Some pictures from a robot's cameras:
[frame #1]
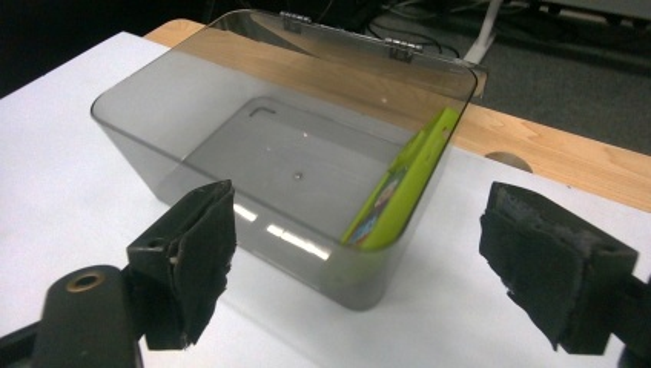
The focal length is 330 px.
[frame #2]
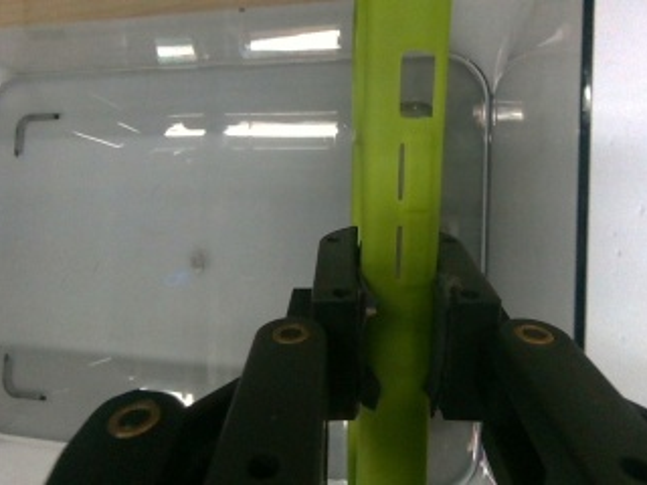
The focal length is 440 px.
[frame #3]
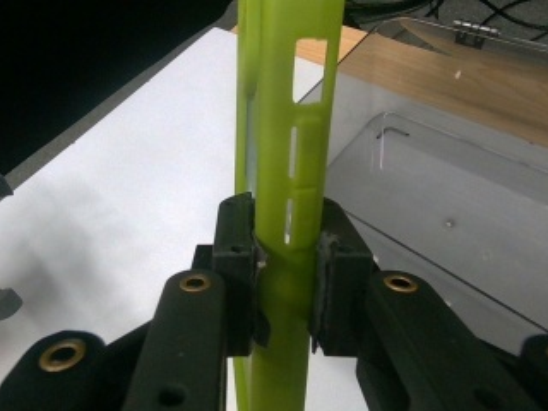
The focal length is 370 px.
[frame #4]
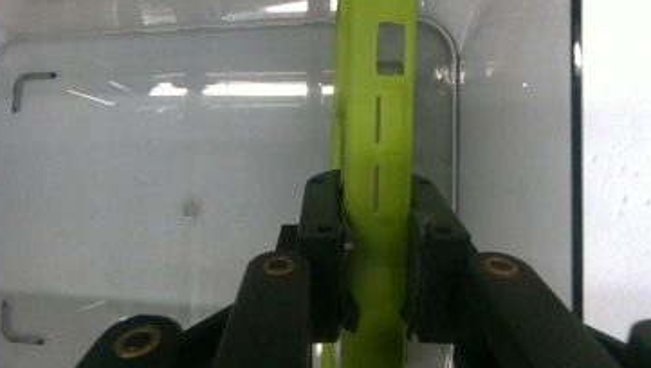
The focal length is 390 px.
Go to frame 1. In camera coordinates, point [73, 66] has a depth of 44.2 cm.
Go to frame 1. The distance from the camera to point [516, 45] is 156.9 cm.
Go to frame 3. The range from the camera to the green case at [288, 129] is 7.6 cm.
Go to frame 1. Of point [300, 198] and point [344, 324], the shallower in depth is point [344, 324].
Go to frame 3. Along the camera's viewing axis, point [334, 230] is 8.8 cm out.
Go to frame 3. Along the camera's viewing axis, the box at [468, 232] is 29.8 cm out.
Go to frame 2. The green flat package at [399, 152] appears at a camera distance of 7.7 cm.
